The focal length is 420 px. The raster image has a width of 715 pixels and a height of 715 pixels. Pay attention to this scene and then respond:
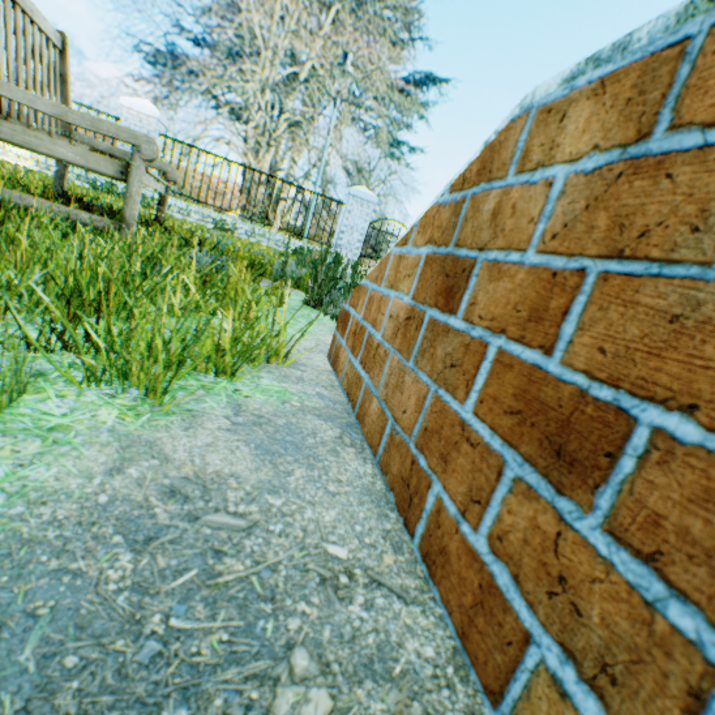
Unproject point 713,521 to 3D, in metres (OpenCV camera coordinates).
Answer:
(0.24, 0.11, 0.27)

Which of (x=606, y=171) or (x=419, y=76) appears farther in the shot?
(x=419, y=76)

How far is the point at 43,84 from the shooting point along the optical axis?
334 centimetres

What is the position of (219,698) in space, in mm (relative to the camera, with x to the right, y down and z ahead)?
(-126, 313, 372)

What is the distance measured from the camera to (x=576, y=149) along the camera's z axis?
52 centimetres

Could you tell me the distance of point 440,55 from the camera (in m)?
57.3

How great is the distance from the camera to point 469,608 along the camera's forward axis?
0.49 m

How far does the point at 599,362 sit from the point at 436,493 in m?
0.33

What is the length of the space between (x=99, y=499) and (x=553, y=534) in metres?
0.58

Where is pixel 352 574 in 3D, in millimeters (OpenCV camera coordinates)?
(-5, 309, 575)

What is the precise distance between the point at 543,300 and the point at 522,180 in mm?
228

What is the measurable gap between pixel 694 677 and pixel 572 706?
119 mm

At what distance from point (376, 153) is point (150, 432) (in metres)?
69.1

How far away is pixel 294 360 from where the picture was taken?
152 cm

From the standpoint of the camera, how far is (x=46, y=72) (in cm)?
336

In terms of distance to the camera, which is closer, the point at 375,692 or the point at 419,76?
the point at 375,692

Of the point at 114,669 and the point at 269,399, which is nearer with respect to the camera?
the point at 114,669

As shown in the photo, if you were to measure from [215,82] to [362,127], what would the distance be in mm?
19486

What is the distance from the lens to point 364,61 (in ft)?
189

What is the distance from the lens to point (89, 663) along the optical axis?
37 cm

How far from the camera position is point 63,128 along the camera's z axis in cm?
379

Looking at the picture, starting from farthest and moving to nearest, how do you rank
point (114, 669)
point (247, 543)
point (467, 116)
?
point (467, 116), point (247, 543), point (114, 669)

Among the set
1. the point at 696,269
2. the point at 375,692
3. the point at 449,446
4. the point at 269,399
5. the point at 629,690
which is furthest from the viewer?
the point at 269,399
